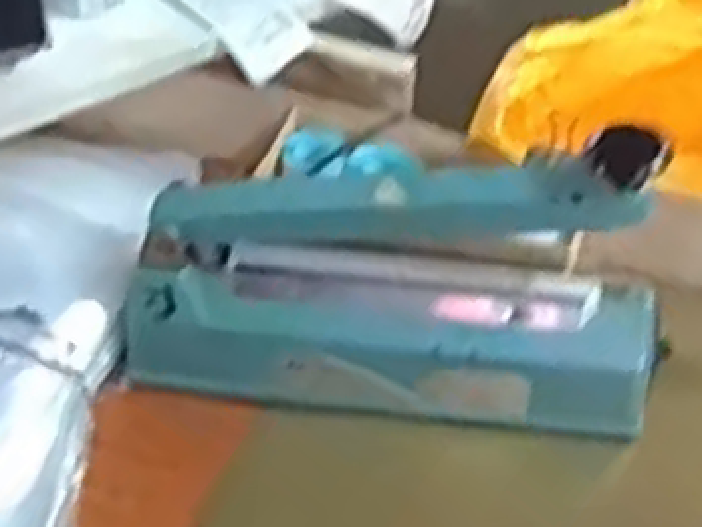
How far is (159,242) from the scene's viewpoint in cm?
71.3

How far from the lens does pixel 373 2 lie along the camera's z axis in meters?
0.861

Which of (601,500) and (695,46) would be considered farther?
(695,46)

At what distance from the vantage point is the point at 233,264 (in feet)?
2.402

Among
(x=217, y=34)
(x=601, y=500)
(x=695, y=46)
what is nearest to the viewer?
(x=601, y=500)

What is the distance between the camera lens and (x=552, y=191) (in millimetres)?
677

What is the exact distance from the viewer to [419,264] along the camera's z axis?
0.728 m

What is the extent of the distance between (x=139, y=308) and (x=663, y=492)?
310 millimetres

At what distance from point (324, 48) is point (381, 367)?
0.226 meters

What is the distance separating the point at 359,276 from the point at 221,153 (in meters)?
0.199

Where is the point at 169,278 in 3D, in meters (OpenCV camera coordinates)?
(-0.101, 0.008, 0.727)

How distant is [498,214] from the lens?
68.6 cm

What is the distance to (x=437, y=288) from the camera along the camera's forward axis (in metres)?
0.727

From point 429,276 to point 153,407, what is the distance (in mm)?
179

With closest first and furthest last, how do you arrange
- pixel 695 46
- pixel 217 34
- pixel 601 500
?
pixel 601 500
pixel 217 34
pixel 695 46

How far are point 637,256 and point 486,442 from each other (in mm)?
171

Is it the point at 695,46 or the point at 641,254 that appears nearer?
the point at 641,254

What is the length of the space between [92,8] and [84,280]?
17.6 centimetres

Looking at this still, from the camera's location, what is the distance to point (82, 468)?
2.335 ft

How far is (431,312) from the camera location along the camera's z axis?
28.69 inches

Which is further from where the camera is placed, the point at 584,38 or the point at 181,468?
the point at 584,38

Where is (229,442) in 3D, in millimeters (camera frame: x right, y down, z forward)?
(-70, 104, 747)

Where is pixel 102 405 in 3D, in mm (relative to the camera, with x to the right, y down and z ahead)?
(-145, 83, 755)
